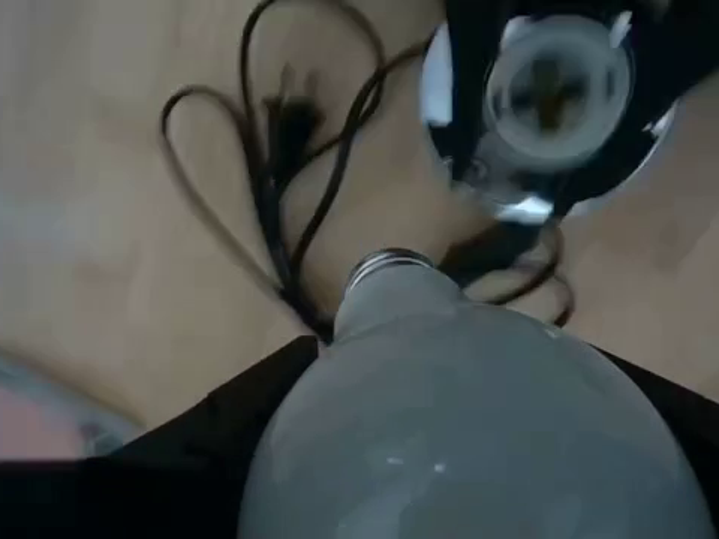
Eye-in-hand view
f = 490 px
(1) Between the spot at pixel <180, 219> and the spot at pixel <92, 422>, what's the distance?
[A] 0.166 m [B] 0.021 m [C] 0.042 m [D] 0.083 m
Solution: [A] 0.166 m
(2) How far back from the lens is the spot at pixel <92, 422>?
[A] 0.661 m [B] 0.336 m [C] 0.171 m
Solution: [B] 0.336 m
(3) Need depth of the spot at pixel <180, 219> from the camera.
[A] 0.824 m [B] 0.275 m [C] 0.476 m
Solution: [B] 0.275 m
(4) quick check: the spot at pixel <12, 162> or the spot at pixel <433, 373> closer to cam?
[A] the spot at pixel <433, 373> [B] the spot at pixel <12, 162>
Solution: [A] the spot at pixel <433, 373>
